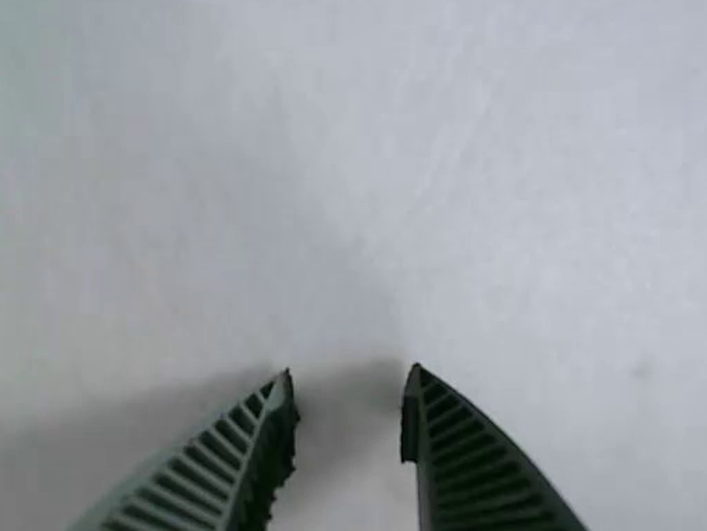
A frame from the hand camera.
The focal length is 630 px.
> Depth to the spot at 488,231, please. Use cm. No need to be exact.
It's roughly 14 cm from the lens.
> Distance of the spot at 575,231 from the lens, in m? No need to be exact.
0.14 m, roughly.
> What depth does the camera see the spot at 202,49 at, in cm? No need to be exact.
It's about 13 cm away.
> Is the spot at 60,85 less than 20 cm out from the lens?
Yes.
